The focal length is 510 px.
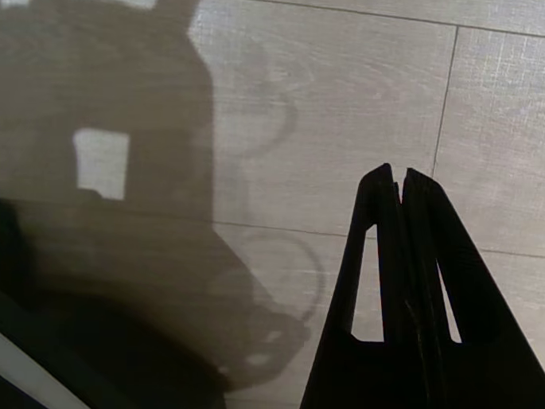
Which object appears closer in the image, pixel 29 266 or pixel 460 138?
pixel 460 138

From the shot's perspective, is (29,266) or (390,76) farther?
(29,266)

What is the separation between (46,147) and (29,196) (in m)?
0.05

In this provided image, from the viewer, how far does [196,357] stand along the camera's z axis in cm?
53.7

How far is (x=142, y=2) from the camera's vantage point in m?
0.43

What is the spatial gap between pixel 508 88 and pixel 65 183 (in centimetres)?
39.9

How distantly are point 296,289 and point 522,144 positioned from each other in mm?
249

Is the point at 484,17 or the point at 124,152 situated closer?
the point at 484,17

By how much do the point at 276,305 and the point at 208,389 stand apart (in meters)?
0.11

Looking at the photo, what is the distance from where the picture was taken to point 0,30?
0.46m

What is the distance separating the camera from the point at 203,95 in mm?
449

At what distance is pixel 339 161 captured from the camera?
1.476 ft

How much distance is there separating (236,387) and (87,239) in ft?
0.69

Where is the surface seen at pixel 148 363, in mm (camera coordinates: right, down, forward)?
(-113, 147, 500)

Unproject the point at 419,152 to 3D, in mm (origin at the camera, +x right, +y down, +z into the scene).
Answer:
(129, -46, 436)

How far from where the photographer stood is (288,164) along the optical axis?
0.46 m

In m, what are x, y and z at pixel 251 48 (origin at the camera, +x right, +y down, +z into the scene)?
(-0.016, -0.129, 0.430)

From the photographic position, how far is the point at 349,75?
42.4cm

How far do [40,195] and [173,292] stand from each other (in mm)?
148

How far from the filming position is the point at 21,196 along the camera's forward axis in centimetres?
50.5

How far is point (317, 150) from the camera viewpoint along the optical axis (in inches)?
17.71
